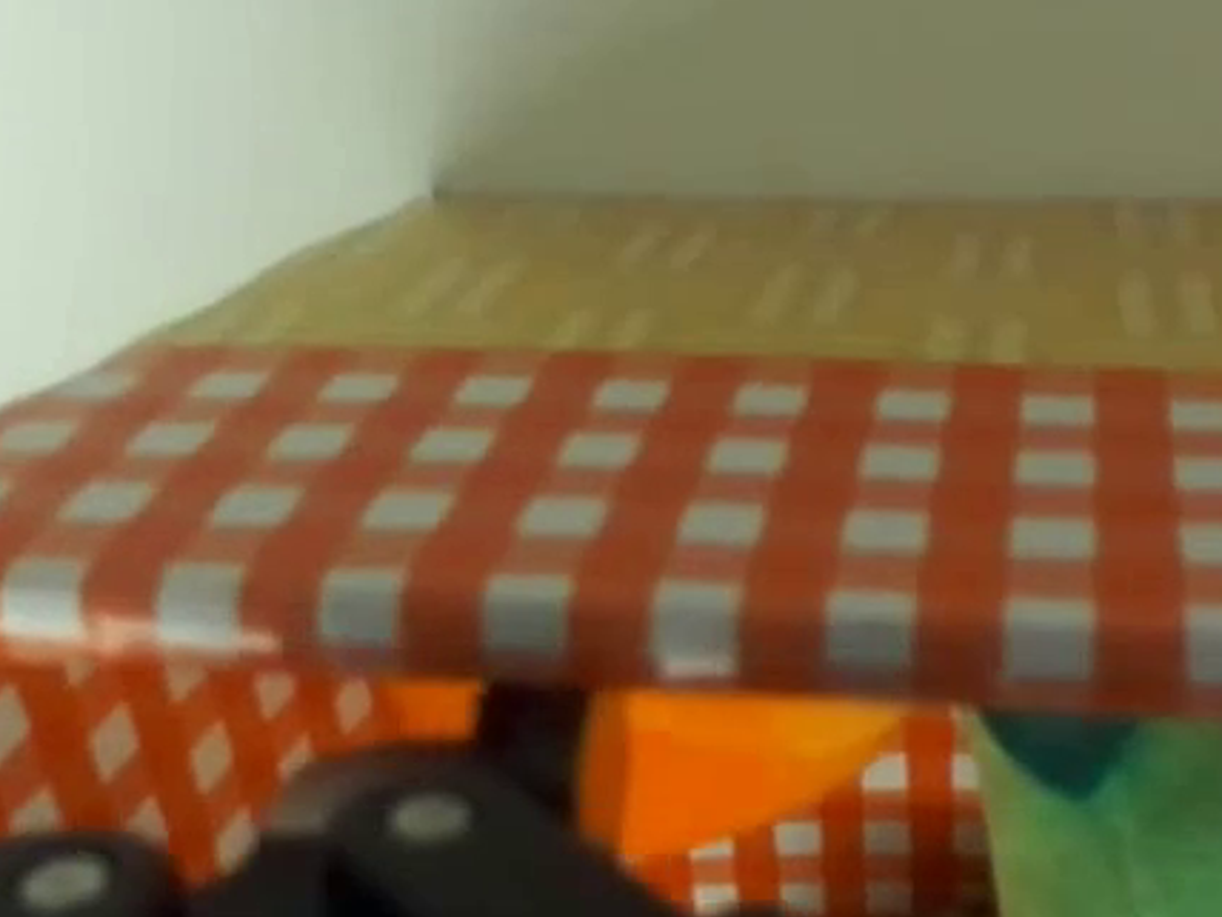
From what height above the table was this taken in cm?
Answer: The camera is at 19.6 cm.
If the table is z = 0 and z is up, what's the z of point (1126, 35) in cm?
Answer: It's 0.0 cm up.
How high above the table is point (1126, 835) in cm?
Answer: Its height is 5.0 cm.
